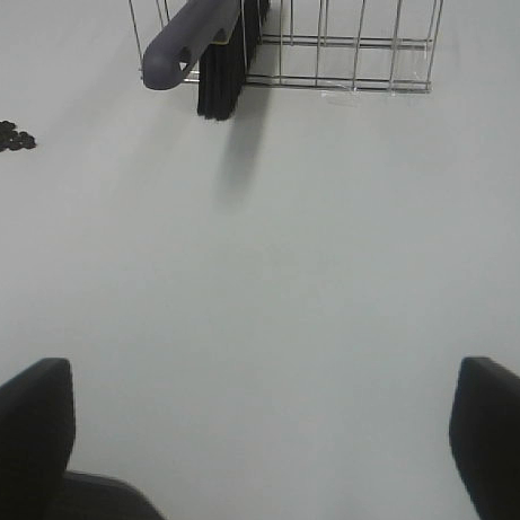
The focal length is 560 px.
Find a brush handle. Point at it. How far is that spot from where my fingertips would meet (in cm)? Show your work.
Where the fingertips would meet: at (264, 398), depth ≈ 12.0 cm
Brush handle: at (203, 21), depth ≈ 43.1 cm
Ahead = object depth - fingertip depth = 43.1 - 12.0 = 31.1 cm
Right of the fingertips ≈ -4.5 cm
Down from the fingertips ≈ -20.6 cm
Total distance = sqrt(ahead^2 + right^2 + down^2) = sqrt(31.1^2 + (-4.5)^2 + (-20.6)^2) = 37.6 cm
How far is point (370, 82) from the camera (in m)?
0.579
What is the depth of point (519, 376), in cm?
36.9
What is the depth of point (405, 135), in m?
0.524
